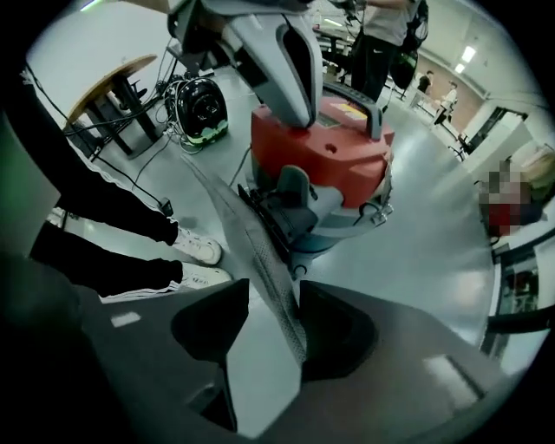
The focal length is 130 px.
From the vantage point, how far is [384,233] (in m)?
0.488

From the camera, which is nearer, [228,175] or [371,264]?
[371,264]

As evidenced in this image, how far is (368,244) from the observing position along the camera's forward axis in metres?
0.471

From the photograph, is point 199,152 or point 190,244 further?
point 199,152

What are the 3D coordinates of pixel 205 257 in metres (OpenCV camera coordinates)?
(-0.243, 0.134, 0.402)

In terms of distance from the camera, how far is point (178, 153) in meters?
0.667

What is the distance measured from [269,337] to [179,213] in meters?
0.623

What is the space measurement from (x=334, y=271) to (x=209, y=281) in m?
0.434

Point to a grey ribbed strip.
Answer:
(252,243)

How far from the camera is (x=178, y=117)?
1.530 feet

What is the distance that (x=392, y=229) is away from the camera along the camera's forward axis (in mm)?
498

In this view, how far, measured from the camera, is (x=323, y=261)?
45.1cm

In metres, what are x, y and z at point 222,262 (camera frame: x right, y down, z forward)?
(-0.197, 0.159, 0.442)

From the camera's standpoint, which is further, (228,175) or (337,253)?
(228,175)

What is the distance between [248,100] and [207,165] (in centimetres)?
82.6

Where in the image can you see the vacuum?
[321,146]

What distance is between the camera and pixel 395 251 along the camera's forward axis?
0.464 metres

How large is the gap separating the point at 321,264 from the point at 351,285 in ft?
0.490

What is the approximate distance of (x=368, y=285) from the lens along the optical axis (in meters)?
0.419
